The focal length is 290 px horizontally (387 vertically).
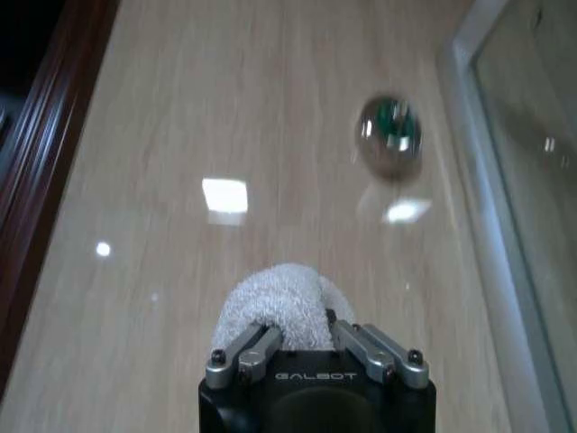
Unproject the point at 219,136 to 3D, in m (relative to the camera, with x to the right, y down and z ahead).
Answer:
(-0.096, -0.085, 0.389)

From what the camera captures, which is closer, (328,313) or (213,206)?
(328,313)

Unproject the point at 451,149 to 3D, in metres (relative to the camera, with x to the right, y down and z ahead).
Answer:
(0.235, -0.081, 0.431)

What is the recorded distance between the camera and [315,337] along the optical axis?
6.63 inches

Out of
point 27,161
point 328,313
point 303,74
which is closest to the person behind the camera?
point 328,313

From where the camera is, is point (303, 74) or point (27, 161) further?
point (303, 74)

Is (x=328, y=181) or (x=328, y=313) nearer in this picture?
(x=328, y=313)

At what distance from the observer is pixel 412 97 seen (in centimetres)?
45.7

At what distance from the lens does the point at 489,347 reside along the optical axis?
1.117 feet

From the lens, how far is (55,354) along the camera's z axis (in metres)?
0.28

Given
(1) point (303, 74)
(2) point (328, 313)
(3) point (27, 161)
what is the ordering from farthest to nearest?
(1) point (303, 74)
(3) point (27, 161)
(2) point (328, 313)

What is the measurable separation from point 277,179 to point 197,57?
0.621 feet

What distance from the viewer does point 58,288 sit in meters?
0.30

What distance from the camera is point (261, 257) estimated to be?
0.34 m

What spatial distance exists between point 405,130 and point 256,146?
198 mm

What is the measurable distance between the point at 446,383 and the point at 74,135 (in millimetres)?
488

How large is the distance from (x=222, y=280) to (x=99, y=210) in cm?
15.5

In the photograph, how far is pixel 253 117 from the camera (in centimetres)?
40.7

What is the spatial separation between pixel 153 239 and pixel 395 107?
1.091 feet

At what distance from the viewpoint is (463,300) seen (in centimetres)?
35.5

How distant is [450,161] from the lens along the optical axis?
42.4cm

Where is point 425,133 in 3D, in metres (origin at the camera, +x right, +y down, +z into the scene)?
(0.199, -0.099, 0.436)

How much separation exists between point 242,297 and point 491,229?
333 millimetres
